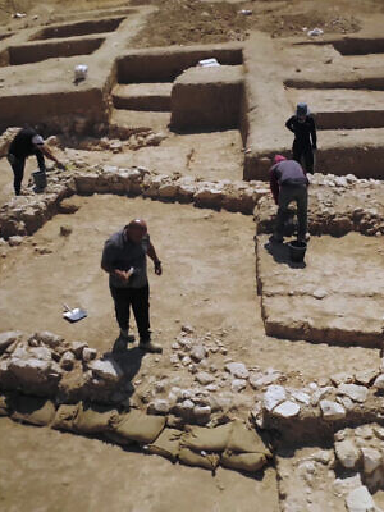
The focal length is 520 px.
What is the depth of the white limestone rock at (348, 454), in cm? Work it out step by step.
Edge pixels: (347, 439), (347, 469)
Real size ≈ 26.3 cm
Size in the image = 469 - 439 = 30 px
Depth = focal length * real size / size in the image = 520 * 26.3 / 30 = 455.9 cm
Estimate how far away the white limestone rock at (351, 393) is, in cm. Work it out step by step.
Edge pixels: (337, 386), (368, 397)
Real size ≈ 30.5 cm
Size in the image = sqrt((368 - 337)^2 + (397 - 386)^2) = 33 px
Depth = focal length * real size / size in the image = 520 * 30.5 / 33 = 480.6 cm
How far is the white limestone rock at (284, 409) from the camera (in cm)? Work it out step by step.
Edge pixels: (272, 410), (300, 410)
Real size ≈ 26.5 cm
Size in the image = 300 - 272 = 28 px
Depth = focal length * real size / size in the image = 520 * 26.5 / 28 = 492.1 cm
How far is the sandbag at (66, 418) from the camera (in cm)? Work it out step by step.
Edge pixels: (51, 427), (80, 403)
Real size ≈ 38.7 cm
Size in the image = sqrt((80 - 51)^2 + (427 - 403)^2) = 38 px
Depth = focal length * real size / size in the image = 520 * 38.7 / 38 = 529.6 cm
